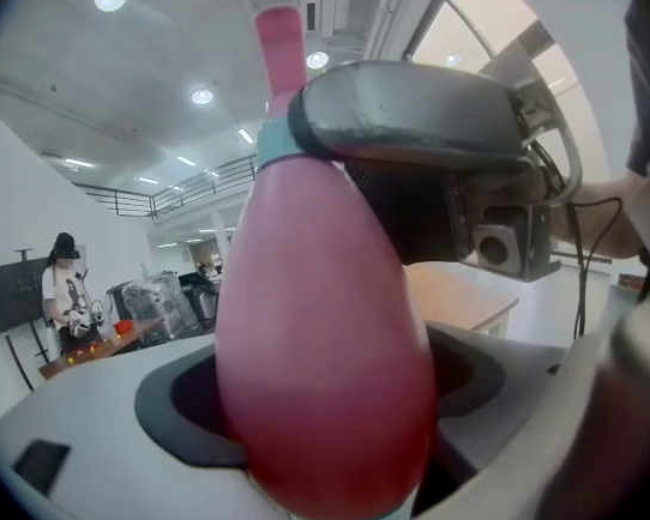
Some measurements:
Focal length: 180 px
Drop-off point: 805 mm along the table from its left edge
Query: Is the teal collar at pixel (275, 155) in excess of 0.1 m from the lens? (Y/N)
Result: N
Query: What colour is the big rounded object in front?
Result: Pink, fading to red
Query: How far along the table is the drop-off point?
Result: 805 mm
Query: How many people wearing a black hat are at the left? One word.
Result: One
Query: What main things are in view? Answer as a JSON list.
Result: ["large rounded object", "gripper", "person in a cap", "tables", "railing", "ceiling lights", "cables"]
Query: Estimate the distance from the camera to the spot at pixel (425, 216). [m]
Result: 0.074 m
